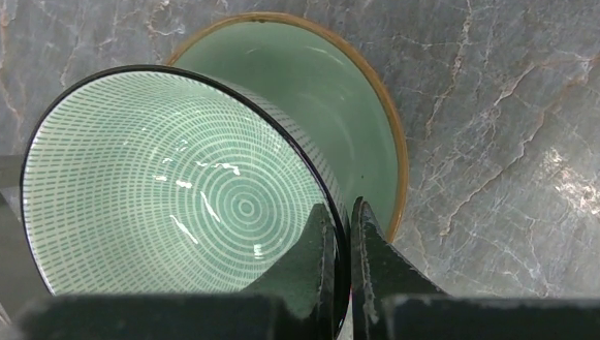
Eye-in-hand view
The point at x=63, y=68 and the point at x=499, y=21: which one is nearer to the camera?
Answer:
The point at x=499, y=21
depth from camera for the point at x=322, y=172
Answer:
11.9 cm
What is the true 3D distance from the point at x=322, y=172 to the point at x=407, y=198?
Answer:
10.8 cm
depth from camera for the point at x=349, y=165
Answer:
15.8 cm
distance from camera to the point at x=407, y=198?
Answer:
21.6 cm
